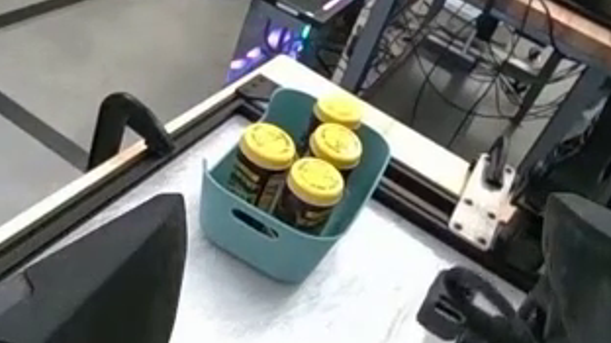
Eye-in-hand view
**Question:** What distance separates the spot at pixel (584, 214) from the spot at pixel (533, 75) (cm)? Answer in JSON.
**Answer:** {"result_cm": 269.1}

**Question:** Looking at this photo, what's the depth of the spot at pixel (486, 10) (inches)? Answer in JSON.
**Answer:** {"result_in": 63.1}

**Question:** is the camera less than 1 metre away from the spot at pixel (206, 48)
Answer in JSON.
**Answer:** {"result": false}

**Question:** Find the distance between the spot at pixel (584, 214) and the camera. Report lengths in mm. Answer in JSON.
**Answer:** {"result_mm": 96}

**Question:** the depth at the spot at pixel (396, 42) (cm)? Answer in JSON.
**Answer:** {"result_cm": 240.6}

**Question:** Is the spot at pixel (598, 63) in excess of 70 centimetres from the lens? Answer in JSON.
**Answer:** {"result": true}

